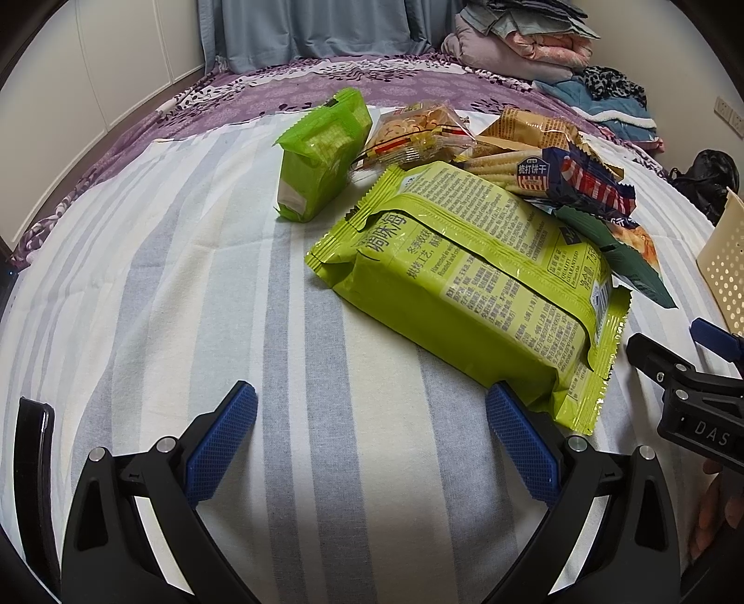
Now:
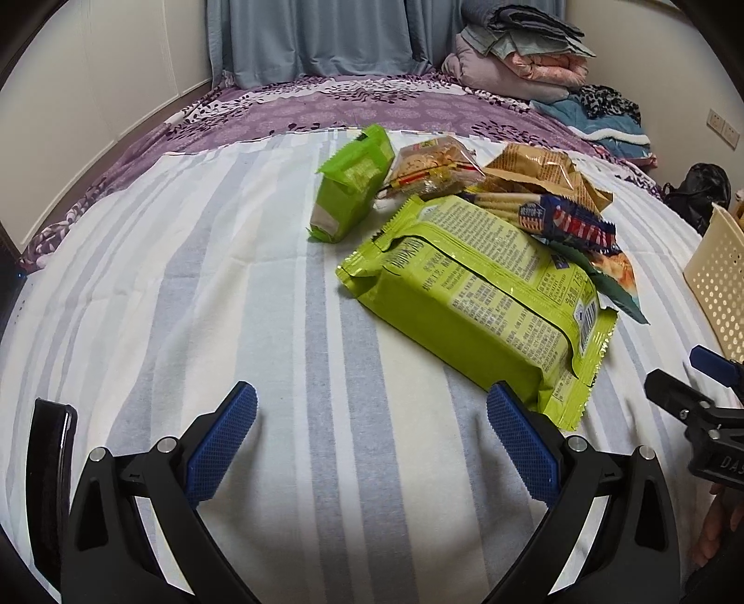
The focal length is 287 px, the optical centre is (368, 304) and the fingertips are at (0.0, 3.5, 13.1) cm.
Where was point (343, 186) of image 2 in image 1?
[306, 158]
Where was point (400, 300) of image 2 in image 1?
[382, 290]
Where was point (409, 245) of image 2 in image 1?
[389, 222]
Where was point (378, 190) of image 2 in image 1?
[353, 161]
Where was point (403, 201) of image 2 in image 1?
[380, 172]
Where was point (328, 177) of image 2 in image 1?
[287, 149]
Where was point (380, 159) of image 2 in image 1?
[352, 125]
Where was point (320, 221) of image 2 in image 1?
[287, 199]
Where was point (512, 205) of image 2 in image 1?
[509, 166]
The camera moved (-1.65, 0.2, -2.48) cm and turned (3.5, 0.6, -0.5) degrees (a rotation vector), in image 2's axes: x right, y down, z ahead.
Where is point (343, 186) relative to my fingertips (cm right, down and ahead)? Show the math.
Match in image 1: (306, 158)
Lens distortion: too large to triangulate
Estimated depth ≈ 15.4 cm
Right of the camera ≈ -1.4 cm
Down from the camera ≈ -6.7 cm
Offset = (right, down, depth) - fingertips = (-1.4, -6.7, 15.4) - (0.0, 3.5, 13.1) = (-1.4, -10.2, 2.3) cm
Is that point where the fingertips would close? no
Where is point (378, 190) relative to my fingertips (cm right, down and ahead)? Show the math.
Match in image 1: (353, 161)
Lens distortion: too large to triangulate
Estimated depth ≈ 18.8 cm
Right of the camera ≈ 0.7 cm
Down from the camera ≈ -7.9 cm
Offset = (right, down, depth) - fingertips = (0.7, -7.9, 18.8) - (0.0, 3.5, 13.1) = (0.7, -11.4, 5.7) cm
Is that point where the fingertips would close? no
